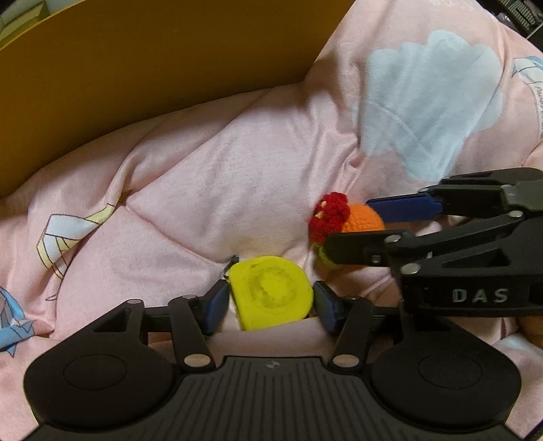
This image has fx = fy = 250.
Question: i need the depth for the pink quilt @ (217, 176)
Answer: 143 mm

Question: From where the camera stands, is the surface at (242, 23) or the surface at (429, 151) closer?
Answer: the surface at (242, 23)

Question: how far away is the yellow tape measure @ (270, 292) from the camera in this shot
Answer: 134 mm

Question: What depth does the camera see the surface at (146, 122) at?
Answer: 148 mm

